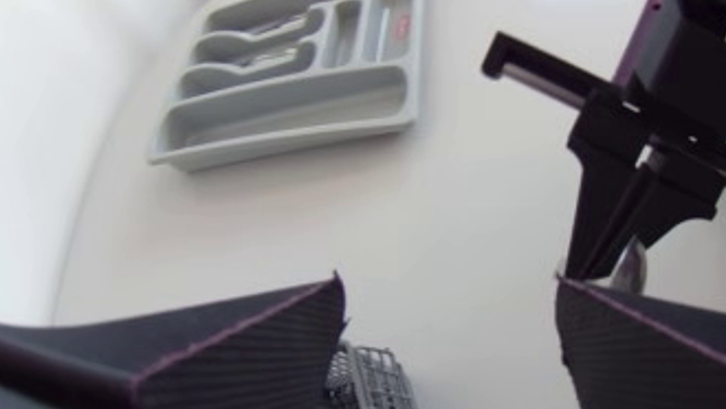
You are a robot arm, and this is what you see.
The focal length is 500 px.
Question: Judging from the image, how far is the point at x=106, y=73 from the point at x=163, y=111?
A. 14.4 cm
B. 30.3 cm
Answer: B. 30.3 cm

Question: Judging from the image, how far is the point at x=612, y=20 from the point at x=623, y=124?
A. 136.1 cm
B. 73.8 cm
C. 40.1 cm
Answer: C. 40.1 cm

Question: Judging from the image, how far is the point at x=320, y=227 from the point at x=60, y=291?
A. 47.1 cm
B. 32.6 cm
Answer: A. 47.1 cm

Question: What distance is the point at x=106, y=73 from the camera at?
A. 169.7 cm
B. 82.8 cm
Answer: B. 82.8 cm

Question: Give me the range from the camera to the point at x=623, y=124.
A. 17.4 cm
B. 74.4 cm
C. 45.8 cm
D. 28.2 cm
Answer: A. 17.4 cm

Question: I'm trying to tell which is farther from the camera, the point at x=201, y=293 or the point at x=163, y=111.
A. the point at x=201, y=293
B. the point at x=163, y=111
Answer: B. the point at x=163, y=111

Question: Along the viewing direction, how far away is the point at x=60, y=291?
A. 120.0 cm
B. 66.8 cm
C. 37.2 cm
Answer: B. 66.8 cm

